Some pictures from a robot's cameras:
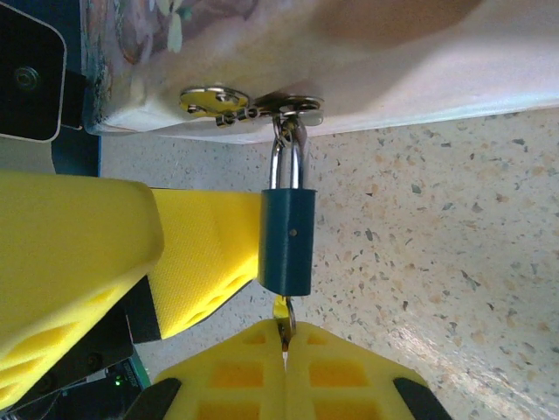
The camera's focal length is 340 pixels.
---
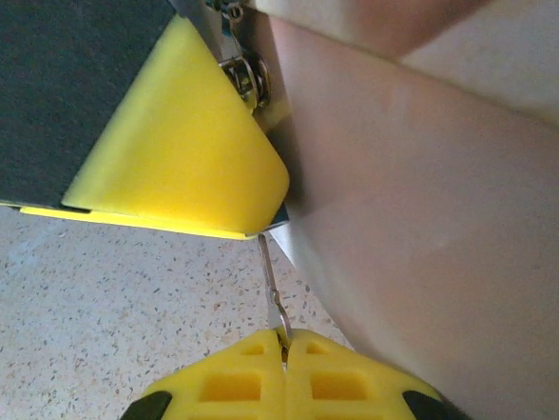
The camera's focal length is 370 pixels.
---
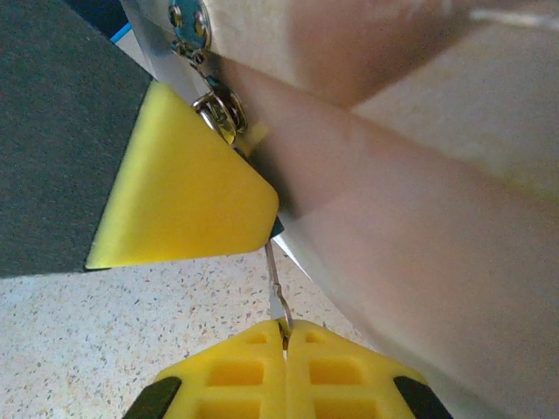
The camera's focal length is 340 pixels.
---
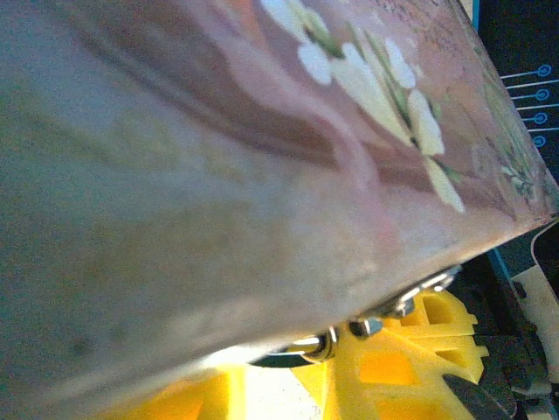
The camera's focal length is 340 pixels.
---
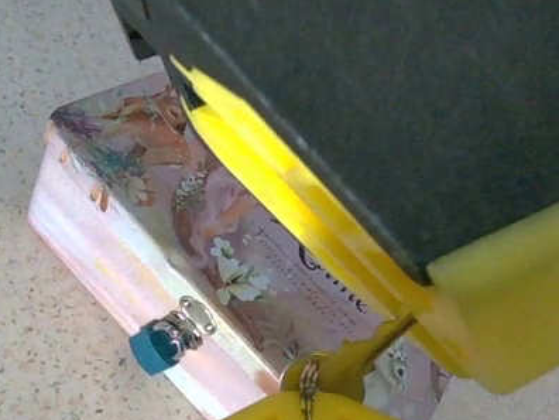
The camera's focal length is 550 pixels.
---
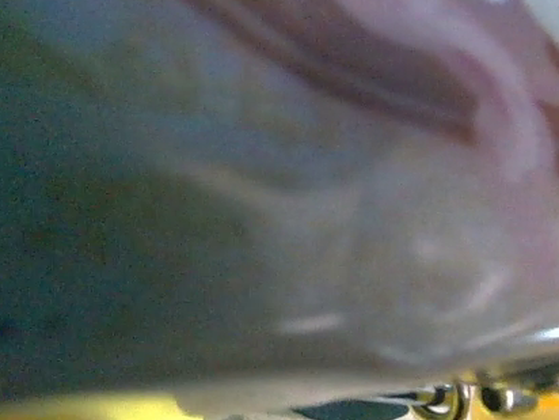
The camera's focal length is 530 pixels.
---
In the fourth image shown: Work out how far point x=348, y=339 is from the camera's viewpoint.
75 millimetres

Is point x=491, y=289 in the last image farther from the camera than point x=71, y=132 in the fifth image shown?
no

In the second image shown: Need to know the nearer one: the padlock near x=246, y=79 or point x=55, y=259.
the padlock near x=246, y=79

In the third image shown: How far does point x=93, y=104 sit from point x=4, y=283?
331 millimetres

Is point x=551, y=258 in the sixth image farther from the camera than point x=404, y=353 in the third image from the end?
no

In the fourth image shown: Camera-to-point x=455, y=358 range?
117 millimetres

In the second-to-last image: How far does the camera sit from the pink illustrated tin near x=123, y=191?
267 millimetres

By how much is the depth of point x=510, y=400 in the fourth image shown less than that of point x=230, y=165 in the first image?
107 millimetres

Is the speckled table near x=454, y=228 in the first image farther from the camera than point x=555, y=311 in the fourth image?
no

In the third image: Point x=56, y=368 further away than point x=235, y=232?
yes

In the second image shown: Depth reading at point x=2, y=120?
54 millimetres

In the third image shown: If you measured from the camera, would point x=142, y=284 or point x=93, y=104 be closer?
point x=93, y=104

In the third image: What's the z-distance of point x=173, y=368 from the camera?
68 millimetres

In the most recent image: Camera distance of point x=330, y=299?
35 millimetres

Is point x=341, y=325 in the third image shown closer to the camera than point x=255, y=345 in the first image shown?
no

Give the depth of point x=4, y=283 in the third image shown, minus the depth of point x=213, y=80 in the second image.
233 millimetres

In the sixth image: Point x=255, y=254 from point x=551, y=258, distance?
20 millimetres

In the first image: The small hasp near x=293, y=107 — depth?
78 millimetres

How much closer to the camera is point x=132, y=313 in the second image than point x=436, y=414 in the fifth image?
179 millimetres

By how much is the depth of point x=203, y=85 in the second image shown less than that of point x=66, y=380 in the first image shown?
46 millimetres

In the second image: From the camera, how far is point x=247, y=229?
78 millimetres

